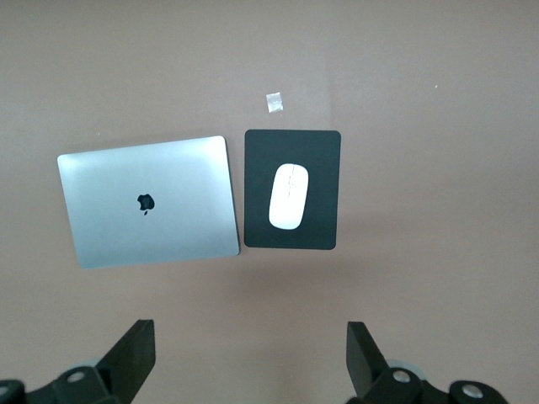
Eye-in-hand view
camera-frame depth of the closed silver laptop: 572mm
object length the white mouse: 114mm
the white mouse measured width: 61mm
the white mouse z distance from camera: 566mm
